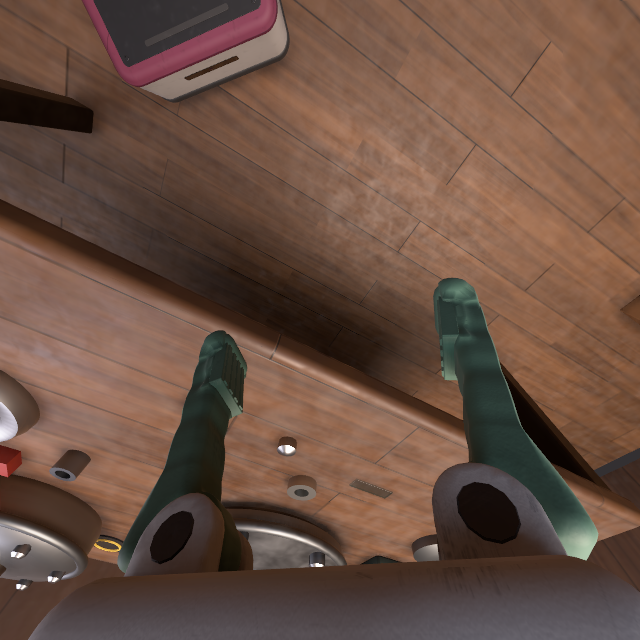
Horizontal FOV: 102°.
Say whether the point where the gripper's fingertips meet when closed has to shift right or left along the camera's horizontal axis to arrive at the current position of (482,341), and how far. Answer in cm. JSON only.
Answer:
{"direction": "right", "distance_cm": 4.7}

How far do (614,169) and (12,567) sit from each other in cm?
187.4

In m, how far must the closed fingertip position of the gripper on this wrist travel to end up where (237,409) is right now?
0.058

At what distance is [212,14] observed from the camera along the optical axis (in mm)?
524

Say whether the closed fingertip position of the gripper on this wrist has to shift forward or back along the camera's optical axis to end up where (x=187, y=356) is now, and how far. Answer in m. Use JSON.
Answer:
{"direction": "forward", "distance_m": 0.224}

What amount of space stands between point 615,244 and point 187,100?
1.530 metres

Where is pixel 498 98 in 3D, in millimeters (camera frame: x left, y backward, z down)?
(-518, -753, -642)

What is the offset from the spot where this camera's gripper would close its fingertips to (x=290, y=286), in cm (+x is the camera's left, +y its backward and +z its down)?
(12.8, -94.4, -14.4)

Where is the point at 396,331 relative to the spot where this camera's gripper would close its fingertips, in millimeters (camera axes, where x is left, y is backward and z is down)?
(-338, -1032, 47)

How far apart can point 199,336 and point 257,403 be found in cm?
13.7

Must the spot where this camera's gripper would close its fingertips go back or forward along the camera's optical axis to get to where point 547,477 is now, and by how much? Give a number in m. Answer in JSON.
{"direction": "back", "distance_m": 0.086}

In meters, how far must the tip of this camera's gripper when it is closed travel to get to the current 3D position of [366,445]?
0.377

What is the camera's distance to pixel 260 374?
1.214 ft

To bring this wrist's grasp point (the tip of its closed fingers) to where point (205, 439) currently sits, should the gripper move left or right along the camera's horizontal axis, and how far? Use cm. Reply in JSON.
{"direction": "left", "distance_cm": 4.3}

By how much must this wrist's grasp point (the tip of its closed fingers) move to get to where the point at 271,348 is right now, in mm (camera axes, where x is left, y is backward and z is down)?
(71, -216, 34)

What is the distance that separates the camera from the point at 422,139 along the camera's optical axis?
81.0 cm

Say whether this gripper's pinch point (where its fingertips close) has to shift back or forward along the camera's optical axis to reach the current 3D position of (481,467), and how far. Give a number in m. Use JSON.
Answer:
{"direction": "back", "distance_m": 0.084}

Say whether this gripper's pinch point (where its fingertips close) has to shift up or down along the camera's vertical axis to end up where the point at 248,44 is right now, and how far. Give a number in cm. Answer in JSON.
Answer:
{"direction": "up", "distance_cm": 61.3}

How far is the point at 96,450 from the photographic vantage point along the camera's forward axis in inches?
19.03

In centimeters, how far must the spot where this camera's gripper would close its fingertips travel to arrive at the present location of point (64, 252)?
34.7
